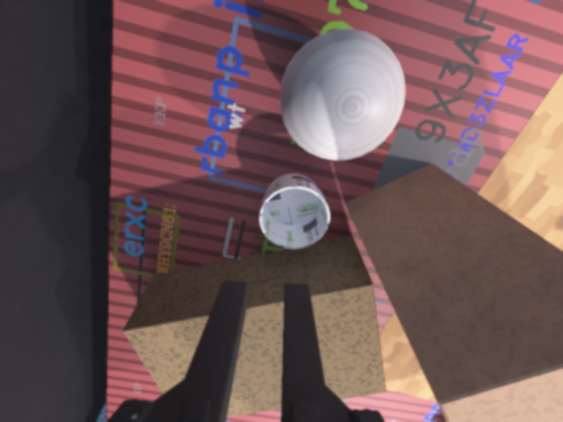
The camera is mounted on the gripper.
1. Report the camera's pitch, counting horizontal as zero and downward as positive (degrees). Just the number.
64
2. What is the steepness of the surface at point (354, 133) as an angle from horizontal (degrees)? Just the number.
23
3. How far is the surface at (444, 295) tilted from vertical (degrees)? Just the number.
0
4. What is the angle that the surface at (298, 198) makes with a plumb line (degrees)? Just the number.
90
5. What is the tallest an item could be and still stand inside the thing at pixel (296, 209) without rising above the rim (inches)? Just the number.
1.1
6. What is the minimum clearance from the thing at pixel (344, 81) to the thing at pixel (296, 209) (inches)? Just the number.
0.9
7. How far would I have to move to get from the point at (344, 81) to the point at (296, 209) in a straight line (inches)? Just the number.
4.4
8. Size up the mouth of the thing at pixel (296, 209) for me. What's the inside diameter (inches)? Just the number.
1.7
